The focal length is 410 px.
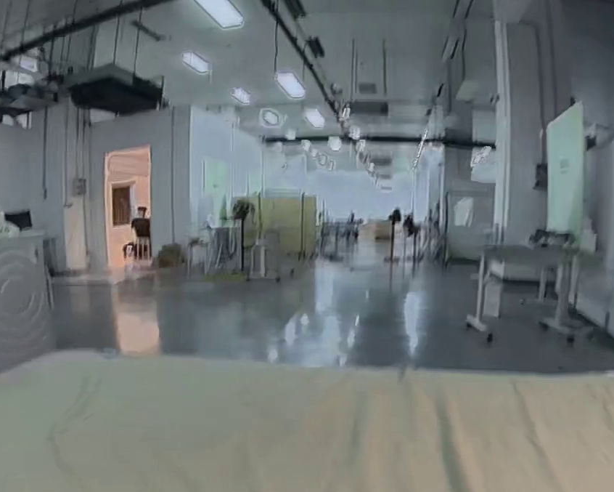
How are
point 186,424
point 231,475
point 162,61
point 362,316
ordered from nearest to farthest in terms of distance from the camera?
point 231,475 < point 186,424 < point 362,316 < point 162,61

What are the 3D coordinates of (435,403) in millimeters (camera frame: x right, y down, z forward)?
(256, 303, 745)

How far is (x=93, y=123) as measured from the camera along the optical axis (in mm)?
7307

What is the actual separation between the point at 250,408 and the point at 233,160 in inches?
294.80

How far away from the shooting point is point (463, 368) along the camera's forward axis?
7.449 ft

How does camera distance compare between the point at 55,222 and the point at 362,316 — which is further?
the point at 55,222

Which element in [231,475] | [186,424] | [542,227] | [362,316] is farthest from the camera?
[542,227]

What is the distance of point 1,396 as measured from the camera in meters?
0.75

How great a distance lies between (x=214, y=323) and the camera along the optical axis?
11.335 feet

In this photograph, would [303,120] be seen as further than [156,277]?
Yes

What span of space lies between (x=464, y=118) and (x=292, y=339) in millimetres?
5860

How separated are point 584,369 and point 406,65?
6.71 m

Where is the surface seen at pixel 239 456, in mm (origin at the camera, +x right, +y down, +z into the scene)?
(-106, 310, 559)

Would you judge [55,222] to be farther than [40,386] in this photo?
Yes

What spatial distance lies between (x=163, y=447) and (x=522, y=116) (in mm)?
6269

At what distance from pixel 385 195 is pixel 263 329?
4587 mm

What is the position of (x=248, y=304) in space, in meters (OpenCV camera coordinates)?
(-0.599, 0.582, 4.183)

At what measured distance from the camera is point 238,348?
9.073ft

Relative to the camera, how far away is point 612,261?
297.9cm

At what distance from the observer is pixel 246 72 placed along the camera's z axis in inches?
292.60

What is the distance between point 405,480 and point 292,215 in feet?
21.54

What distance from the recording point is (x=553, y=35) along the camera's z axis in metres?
5.18

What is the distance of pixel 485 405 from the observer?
28.38 inches
